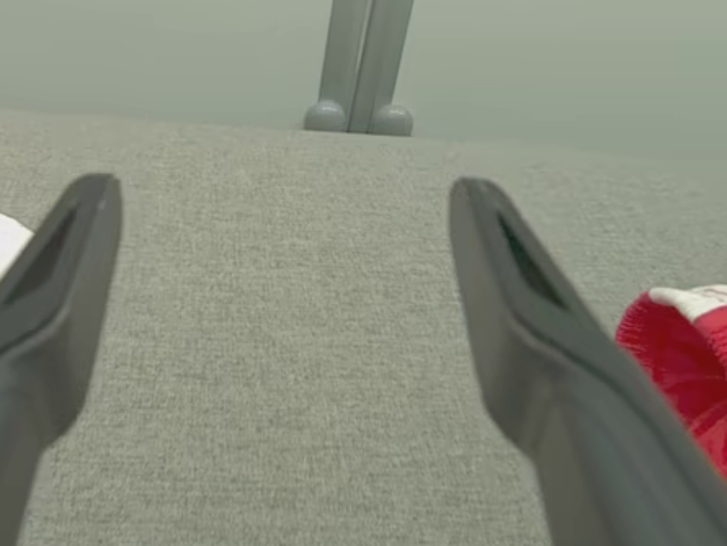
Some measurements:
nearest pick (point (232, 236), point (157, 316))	point (157, 316)
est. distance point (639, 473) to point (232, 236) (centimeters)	26.9
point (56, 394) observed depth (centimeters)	7.9
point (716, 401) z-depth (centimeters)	26.3
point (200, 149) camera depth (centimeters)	39.0
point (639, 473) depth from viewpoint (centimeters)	7.1
